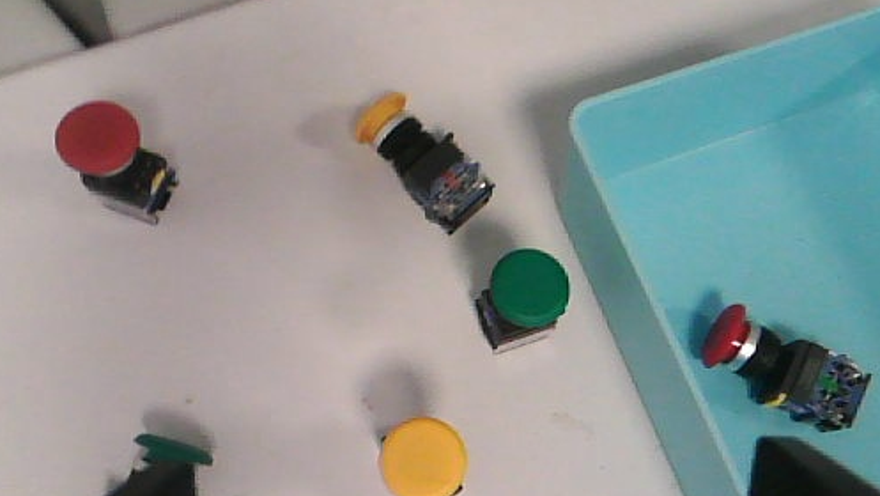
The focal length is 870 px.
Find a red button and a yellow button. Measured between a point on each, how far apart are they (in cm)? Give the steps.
Red button: pixel (98, 133), depth ≈ 41.2 cm
Yellow button: pixel (424, 450), depth ≈ 37.5 cm
Gap in the image plane ≈ 21.2 cm
Depth gap = 41.2 - 37.5 = 3.7 cm
Straight-line distance = √(gap in the image plane² + depth gap²) = √(21.2² + 3.7²) = 21.5 cm
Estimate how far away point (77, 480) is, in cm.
43.3
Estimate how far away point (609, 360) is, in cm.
47.5
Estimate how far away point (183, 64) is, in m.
0.506
